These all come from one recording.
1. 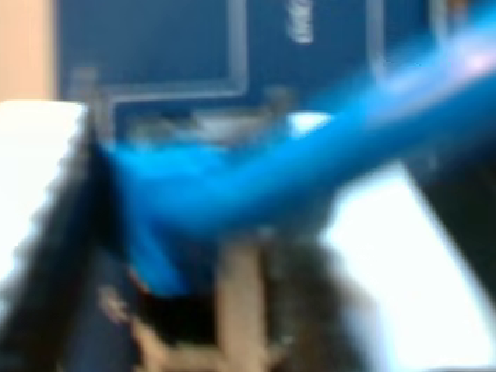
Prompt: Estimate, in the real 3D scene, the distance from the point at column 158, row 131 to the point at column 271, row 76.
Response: 0.015 metres

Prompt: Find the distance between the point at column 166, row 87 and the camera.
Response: 0.101 metres

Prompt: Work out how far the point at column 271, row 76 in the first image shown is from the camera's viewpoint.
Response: 0.101 metres

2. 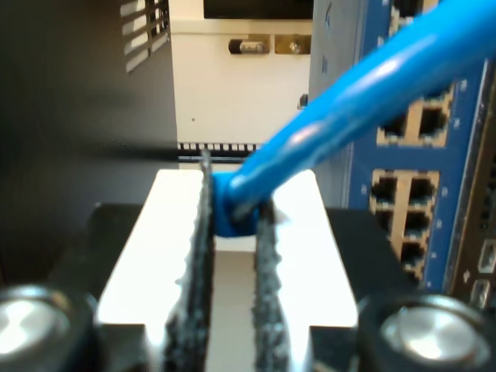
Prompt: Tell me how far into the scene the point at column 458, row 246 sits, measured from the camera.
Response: 0.216 metres

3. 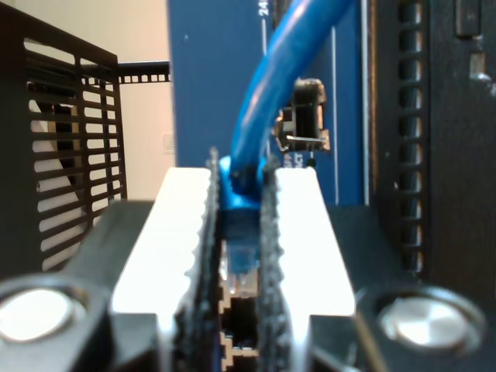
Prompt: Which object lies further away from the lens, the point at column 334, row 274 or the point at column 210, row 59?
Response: the point at column 210, row 59

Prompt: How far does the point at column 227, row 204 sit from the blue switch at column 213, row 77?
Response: 0.031 metres

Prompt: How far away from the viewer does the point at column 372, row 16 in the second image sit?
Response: 0.188 metres

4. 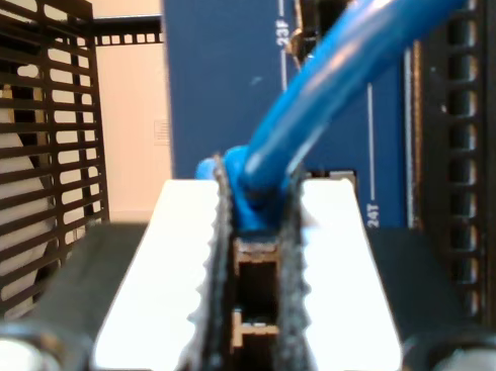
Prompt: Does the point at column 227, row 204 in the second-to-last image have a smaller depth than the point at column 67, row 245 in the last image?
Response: yes

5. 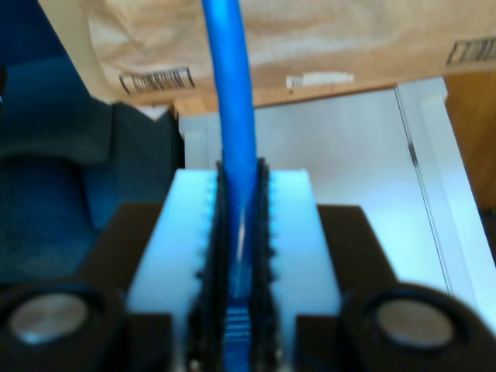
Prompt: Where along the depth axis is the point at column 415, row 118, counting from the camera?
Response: 1.824 metres

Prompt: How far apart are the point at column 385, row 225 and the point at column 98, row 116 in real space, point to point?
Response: 1.049 metres

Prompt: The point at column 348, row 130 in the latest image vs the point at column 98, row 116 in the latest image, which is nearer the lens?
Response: the point at column 98, row 116 in the latest image

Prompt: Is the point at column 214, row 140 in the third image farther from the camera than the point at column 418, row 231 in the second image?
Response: no

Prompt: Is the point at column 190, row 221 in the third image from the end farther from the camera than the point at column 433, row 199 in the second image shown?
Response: no

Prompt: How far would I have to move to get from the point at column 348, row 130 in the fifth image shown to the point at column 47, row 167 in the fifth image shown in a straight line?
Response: 1.180 metres

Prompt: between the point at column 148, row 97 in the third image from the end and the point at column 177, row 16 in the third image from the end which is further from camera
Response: the point at column 148, row 97 in the third image from the end

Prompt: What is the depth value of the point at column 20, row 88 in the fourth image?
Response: 0.385 metres

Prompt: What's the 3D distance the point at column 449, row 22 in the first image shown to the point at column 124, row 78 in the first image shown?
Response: 0.038 metres

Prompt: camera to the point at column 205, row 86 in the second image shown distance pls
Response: 2.052 metres

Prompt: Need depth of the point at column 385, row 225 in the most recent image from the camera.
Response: 1.671 metres

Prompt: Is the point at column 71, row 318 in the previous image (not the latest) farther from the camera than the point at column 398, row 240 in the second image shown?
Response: no

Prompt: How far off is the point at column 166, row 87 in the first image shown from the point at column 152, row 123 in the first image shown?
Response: 0.005 metres

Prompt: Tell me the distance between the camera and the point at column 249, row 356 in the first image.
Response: 0.103 metres

